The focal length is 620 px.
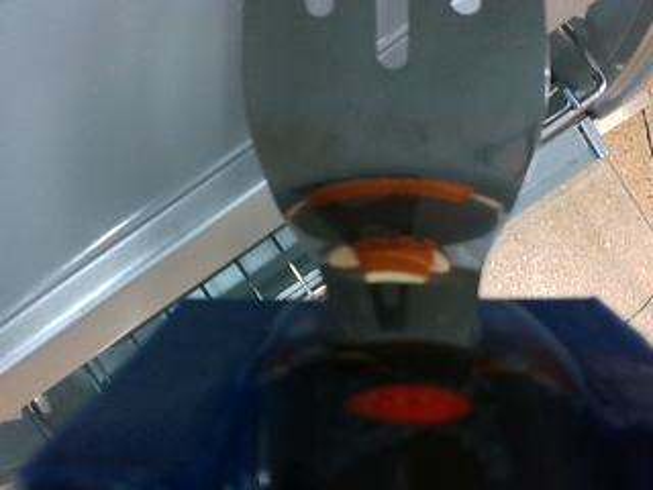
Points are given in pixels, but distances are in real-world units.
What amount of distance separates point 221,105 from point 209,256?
0.126 ft

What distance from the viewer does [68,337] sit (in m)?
0.154

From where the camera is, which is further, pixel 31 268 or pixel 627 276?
pixel 627 276

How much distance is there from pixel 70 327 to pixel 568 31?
21.7cm

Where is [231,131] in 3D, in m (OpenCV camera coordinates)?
(-0.024, -0.026, 0.143)

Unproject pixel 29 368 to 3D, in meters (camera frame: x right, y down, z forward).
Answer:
(-0.076, 0.031, 0.155)

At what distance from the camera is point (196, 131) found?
14.3 centimetres

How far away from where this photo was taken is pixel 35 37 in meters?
0.146

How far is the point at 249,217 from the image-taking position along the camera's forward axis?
153mm

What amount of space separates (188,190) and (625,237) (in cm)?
31.0

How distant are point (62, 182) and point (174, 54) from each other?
0.130 feet

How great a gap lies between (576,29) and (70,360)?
0.724 feet

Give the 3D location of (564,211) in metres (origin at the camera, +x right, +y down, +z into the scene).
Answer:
(0.137, -0.020, 0.379)

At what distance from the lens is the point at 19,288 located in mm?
148

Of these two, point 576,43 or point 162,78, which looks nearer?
point 162,78

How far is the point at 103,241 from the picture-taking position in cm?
14.7

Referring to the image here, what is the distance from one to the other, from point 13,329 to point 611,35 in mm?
223

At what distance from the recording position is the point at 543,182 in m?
0.313

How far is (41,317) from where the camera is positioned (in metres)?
0.150

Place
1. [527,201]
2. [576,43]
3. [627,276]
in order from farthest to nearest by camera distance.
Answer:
[627,276] > [527,201] > [576,43]

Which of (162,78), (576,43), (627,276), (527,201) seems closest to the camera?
(162,78)

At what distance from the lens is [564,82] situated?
263 mm

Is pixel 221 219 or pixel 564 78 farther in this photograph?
pixel 564 78
